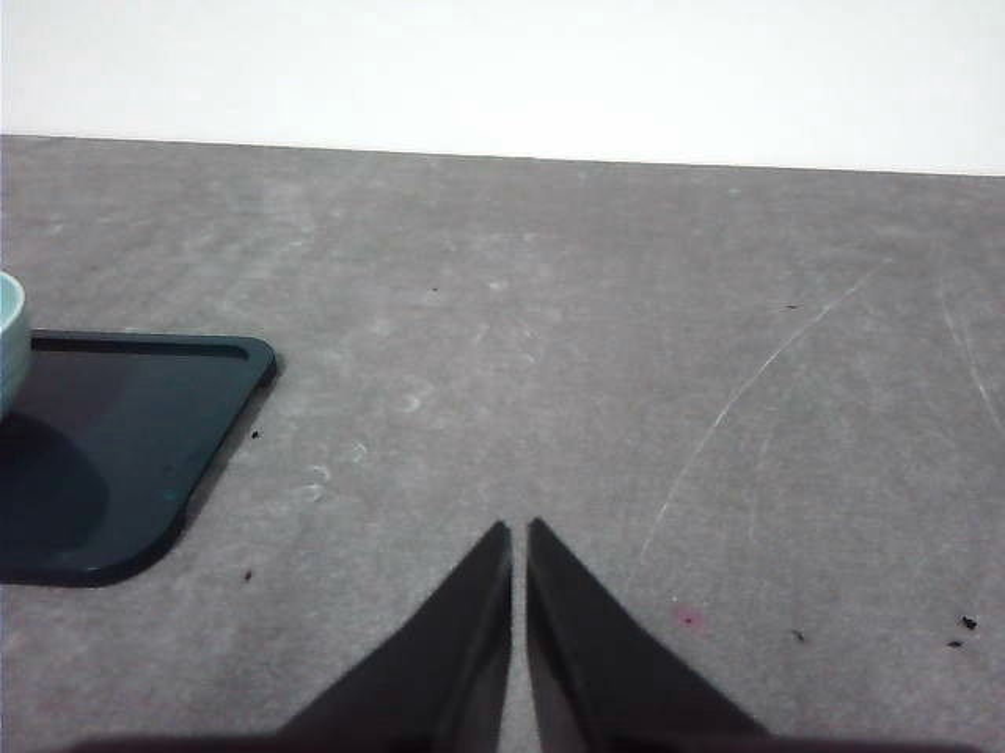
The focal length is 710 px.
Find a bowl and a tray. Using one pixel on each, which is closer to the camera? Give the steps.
Bowl: pixel (16, 333), depth ≈ 29.0 cm
Tray: pixel (120, 419), depth ≈ 32.8 cm
Depths: 29.0 < 32.8
Answer: bowl
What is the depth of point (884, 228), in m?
0.557
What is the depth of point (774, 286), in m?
0.468
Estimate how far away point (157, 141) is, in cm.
70.0
